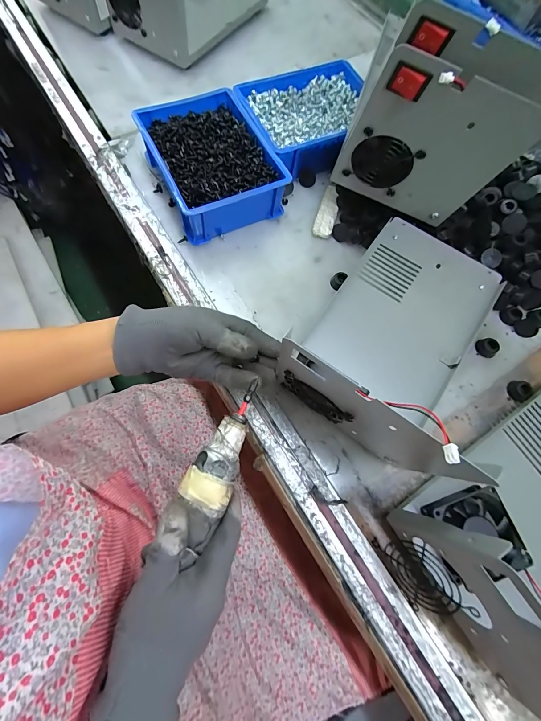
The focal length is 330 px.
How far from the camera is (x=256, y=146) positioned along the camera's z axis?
1.359ft

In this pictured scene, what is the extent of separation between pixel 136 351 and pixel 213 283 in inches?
5.91

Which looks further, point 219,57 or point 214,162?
point 219,57

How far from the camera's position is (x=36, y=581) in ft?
0.616

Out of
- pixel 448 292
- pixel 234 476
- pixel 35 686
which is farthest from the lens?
pixel 448 292

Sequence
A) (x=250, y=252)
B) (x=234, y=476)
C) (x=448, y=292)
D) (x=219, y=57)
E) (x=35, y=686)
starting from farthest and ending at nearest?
(x=219, y=57)
(x=250, y=252)
(x=448, y=292)
(x=234, y=476)
(x=35, y=686)

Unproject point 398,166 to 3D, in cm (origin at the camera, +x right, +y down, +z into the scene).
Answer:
(14.4, -22.1, 36.3)

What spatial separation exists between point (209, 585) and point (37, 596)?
0.106 metres

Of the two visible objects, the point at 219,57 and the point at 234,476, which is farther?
the point at 219,57

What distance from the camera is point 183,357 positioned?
324 millimetres

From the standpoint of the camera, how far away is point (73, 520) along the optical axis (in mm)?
215

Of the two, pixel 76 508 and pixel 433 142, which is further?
pixel 433 142

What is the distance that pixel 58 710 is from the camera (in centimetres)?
18.5

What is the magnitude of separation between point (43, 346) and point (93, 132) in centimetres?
38.5

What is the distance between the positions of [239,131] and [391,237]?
24.6cm

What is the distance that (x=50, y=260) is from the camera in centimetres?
100.7

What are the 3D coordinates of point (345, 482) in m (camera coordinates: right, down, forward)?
(0.077, 0.125, 0.353)

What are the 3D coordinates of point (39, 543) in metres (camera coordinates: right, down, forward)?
(-0.131, 0.103, 0.189)

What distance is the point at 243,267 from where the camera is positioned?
1.388 ft

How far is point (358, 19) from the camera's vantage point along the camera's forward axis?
63.4cm

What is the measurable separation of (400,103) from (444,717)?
539 millimetres

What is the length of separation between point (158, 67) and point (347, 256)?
0.471 m

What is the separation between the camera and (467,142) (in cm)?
31.4
